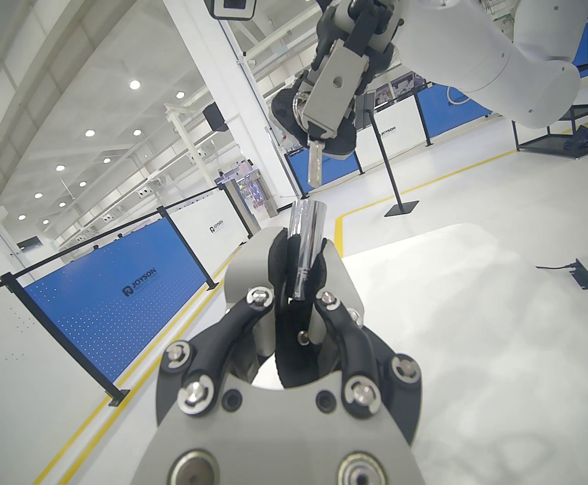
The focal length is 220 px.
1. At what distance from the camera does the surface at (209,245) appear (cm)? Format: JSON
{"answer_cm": 315.1}
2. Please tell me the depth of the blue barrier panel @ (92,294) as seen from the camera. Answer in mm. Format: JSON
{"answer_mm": 1703}
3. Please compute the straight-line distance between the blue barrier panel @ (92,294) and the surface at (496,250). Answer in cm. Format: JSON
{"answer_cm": 237.4}
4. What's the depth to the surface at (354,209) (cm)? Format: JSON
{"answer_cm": 308.3}
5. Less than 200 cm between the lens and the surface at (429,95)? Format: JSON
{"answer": false}
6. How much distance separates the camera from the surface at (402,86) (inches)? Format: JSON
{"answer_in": 179.0}
